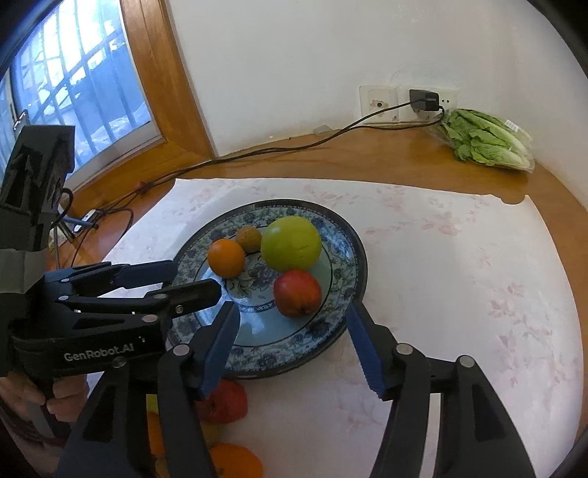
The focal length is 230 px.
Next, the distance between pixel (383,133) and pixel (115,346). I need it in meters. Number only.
0.478

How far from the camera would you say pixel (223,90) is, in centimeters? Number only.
35.2

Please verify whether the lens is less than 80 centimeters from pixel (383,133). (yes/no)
Yes.

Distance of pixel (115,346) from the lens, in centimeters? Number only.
6.4

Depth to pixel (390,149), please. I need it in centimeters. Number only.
33.3

